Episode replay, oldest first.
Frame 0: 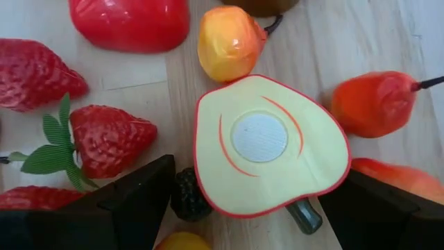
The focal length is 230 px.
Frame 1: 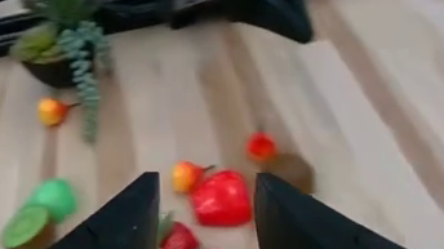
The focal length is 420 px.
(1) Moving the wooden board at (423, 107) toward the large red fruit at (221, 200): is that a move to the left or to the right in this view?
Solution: left
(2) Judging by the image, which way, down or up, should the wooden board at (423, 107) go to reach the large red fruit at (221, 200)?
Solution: down
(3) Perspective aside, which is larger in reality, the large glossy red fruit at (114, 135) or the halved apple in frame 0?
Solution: halved apple
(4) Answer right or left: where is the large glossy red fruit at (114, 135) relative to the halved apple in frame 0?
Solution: left
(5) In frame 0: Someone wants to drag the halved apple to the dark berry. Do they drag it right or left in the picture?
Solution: left
